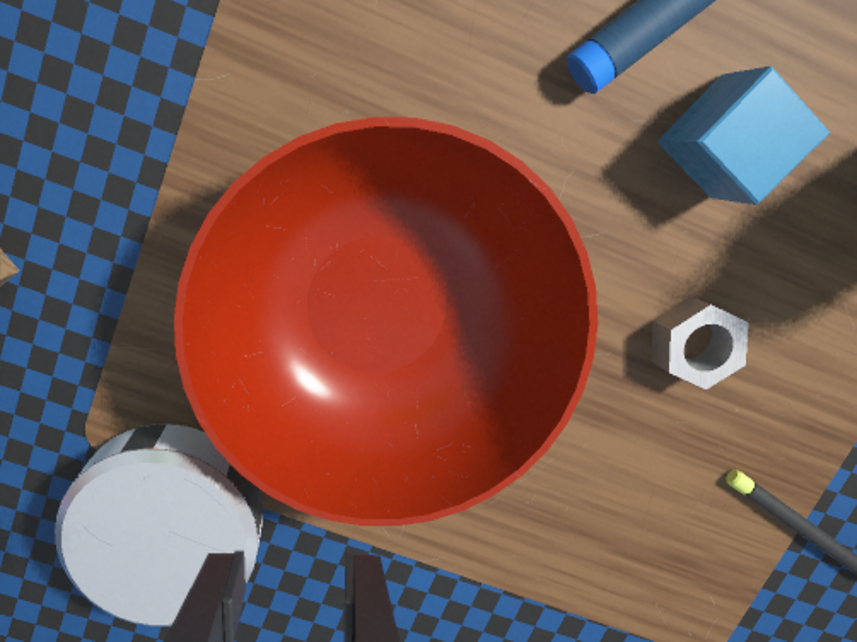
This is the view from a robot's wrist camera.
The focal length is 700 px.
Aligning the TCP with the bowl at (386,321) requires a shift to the right.
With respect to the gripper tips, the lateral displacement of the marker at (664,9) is 124 mm to the right.
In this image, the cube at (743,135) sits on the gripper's right.
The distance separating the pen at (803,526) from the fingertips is 295 mm.
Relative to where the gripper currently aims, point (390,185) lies 26 mm to the right and 64 mm up.
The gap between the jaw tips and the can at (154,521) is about 166 mm.
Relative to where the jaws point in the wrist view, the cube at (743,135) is 82 mm up.
